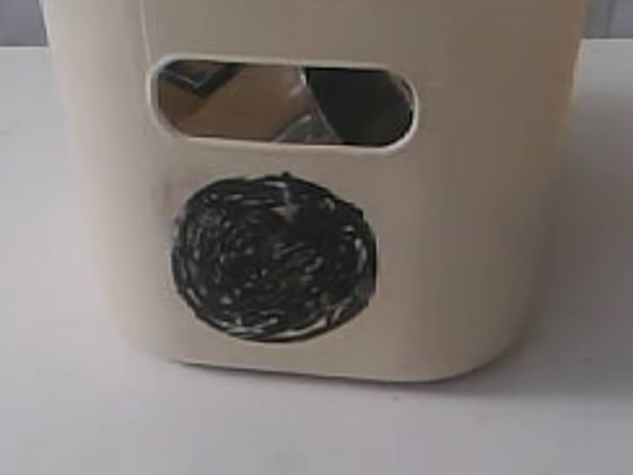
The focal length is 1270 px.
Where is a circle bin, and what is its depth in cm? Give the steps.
Position in the image: (260, 255)
Edges: (60, 94), (569, 94)
Span in pixels = 569 − 60 = 509 px
Physical span ≈ 15.5 cm
Distance from the camera = focal length × physical span ÷ span in pixels = 1270 × 15.5 ÷ 509 = 38.7 cm
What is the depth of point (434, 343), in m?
0.422
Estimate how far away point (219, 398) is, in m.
0.435
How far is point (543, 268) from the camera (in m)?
0.503
